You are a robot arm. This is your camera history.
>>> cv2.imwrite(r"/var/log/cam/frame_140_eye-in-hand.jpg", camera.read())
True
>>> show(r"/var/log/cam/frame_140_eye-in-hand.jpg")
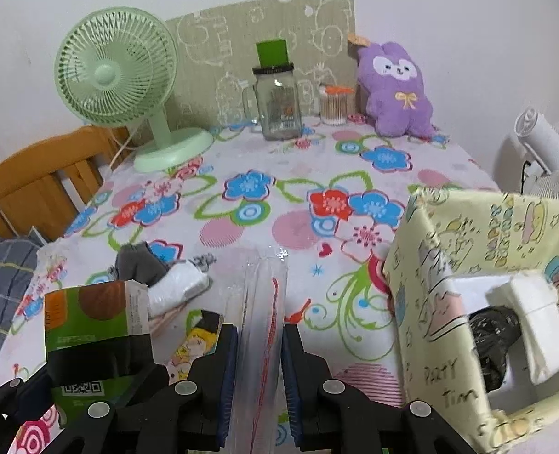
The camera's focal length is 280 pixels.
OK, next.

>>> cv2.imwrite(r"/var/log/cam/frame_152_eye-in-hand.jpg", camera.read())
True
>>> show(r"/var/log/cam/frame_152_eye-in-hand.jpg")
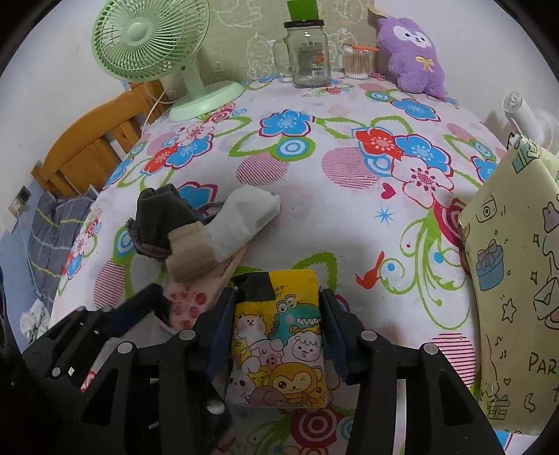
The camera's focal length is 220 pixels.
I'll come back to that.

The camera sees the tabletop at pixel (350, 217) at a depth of 157 millimeters.
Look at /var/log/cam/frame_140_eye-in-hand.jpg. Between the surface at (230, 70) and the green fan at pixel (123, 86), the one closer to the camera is the green fan at pixel (123, 86).
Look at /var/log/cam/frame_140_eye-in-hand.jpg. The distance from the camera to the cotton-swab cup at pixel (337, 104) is 514 millimeters.
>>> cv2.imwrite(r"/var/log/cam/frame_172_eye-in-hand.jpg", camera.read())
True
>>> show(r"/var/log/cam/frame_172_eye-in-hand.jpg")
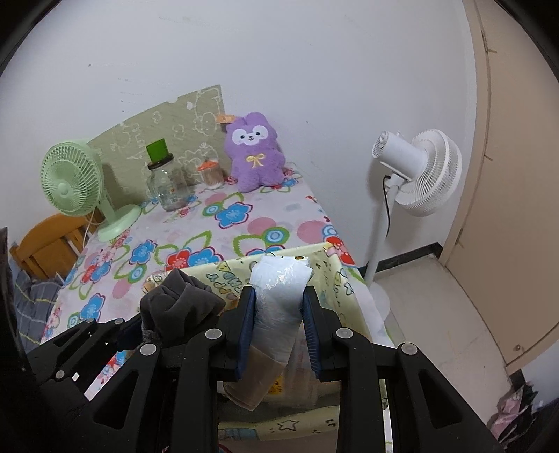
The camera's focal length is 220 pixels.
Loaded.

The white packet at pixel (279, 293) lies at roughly 113 millimeters from the camera.
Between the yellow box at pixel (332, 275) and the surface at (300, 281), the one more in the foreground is the surface at (300, 281).
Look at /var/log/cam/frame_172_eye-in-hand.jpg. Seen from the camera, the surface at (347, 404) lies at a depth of 46 millimeters.
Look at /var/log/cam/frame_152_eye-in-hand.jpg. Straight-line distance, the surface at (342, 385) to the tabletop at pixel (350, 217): 117 millimeters.
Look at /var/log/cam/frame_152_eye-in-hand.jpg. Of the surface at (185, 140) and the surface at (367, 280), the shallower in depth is the surface at (367, 280).
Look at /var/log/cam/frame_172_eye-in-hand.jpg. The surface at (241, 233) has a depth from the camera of 394 millimeters.
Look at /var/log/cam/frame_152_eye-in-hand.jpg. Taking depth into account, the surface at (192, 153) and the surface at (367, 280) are 253 millimeters apart.
